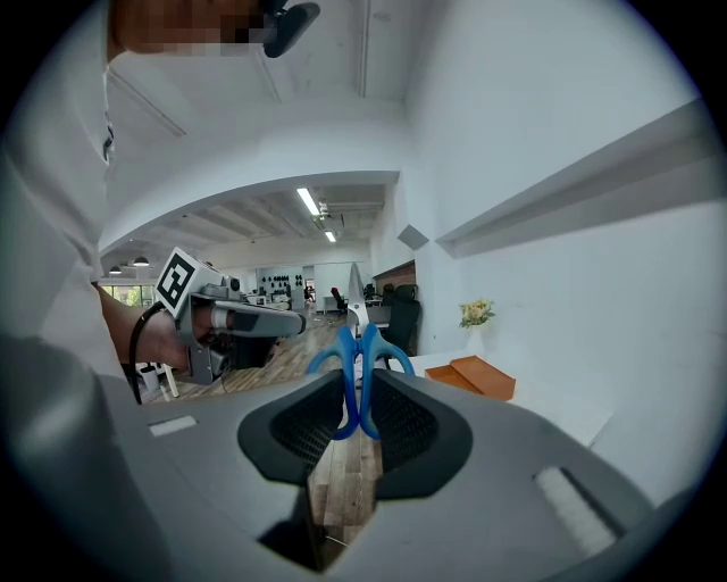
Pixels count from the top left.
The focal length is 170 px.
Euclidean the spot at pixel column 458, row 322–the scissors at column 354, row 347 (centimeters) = 137.2
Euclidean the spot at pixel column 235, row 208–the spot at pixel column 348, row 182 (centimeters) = 373.2
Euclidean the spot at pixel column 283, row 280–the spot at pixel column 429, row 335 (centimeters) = 485.6
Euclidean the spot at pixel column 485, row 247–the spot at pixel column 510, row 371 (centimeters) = 71.0
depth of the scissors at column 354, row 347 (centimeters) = 12.1
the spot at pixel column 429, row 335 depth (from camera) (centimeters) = 134.2
